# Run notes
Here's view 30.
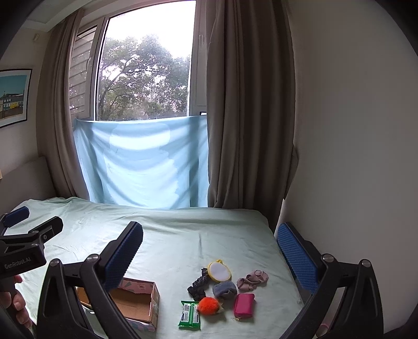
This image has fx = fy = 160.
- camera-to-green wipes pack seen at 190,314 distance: 40 cm.
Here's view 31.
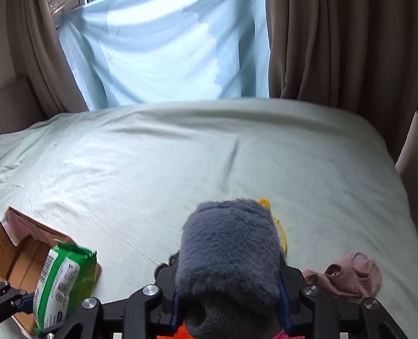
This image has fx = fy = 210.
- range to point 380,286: 19 cm.
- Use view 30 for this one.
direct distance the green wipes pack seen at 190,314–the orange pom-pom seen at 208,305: 8 cm.
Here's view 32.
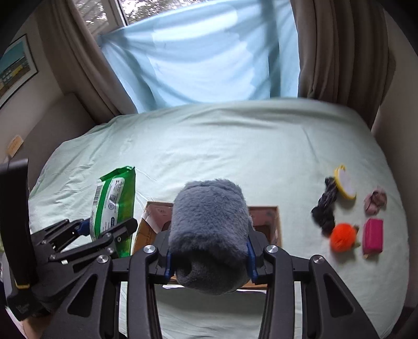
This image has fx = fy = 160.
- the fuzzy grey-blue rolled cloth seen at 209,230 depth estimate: 8 cm.
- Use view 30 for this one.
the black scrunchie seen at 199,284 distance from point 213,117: 84 cm.
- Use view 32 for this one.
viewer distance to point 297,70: 67 cm.
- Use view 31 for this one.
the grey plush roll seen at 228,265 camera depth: 8 cm.
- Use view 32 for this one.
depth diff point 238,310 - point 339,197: -9 cm.
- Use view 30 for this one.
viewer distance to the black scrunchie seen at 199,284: 53 cm.
